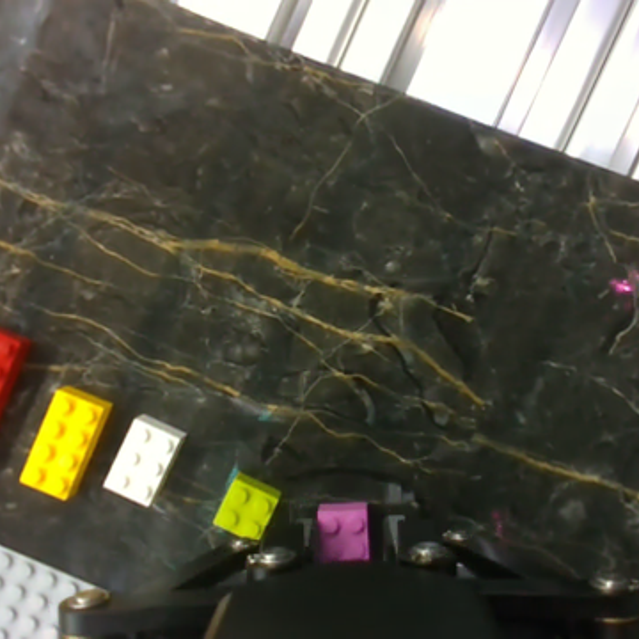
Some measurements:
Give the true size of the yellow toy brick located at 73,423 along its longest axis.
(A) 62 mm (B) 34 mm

B

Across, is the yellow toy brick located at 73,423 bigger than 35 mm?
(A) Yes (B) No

B

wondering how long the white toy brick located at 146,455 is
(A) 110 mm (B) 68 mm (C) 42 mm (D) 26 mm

D

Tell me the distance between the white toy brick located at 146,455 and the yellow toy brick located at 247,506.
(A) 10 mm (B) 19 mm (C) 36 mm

C

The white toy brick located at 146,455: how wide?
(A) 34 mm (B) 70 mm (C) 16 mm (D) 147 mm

C

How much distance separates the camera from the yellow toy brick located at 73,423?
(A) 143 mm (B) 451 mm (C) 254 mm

C

